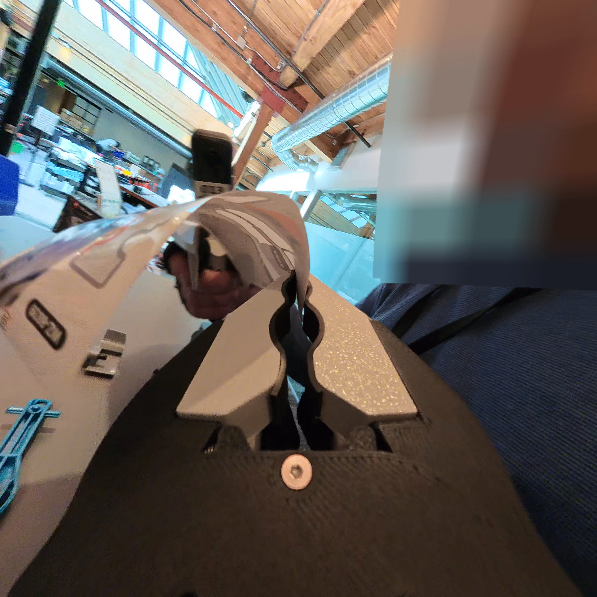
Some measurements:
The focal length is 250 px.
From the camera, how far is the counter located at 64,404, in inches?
8.0 inches
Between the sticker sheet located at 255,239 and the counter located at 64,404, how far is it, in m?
0.222 meters
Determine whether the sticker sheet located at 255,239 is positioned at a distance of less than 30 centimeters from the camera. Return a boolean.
true
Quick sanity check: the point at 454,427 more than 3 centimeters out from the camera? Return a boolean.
true
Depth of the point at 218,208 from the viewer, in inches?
4.3 inches
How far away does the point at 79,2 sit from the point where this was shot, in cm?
438.3 centimeters
